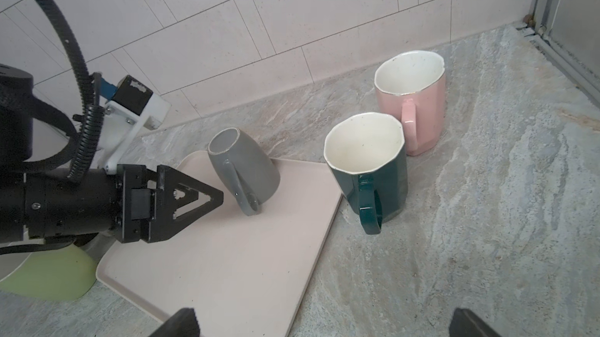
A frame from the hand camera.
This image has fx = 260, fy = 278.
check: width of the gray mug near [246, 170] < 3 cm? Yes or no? no
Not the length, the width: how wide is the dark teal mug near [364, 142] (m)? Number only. 0.073
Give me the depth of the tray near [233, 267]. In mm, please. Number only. 361
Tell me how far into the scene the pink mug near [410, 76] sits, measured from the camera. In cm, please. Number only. 35.2
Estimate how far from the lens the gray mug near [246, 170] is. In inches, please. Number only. 14.8
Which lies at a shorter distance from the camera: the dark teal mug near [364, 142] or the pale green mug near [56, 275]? dark teal mug
